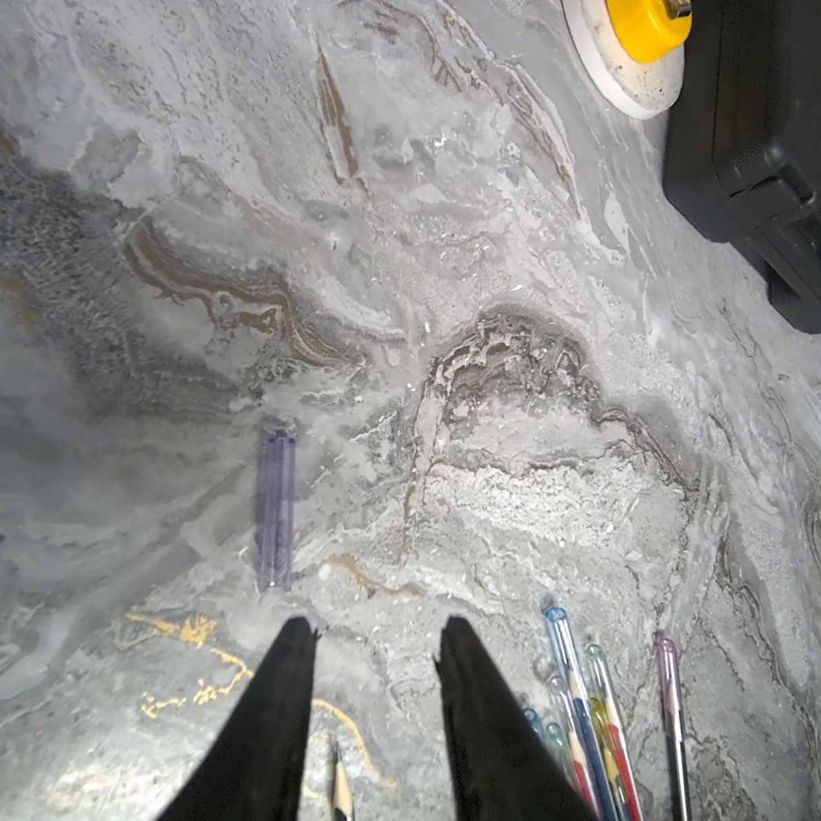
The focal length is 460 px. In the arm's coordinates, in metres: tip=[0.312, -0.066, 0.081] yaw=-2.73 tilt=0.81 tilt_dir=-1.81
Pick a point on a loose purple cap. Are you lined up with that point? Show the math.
Loose purple cap: pixel (278, 511)
Spot straight below the gripper: (270, 578)
Gap right in the image ≈ 0.002 m
Gap up in the image ≈ 0.020 m
Image right, in the arm's axes = (cos(yaw), sin(yaw)) = (cos(-2.73), sin(-2.73)) = (-0.916, -0.400)
Image up, in the arm's axes = (-sin(yaw), cos(yaw)) = (0.400, -0.916)
Move = gap right × image right + gap up × image up = 0.002 × (-0.916, -0.400) + 0.020 × (0.400, -0.916) = (0.006, -0.019) m
New position = tip + move = (0.312, -0.066) + (0.006, -0.019) = (0.318, -0.085) m
Distance to move = √(0.006² + (-0.019)²) = 0.01992 m
Lined up (within 0.02 m)? 0.01992 < 0.02, so yes
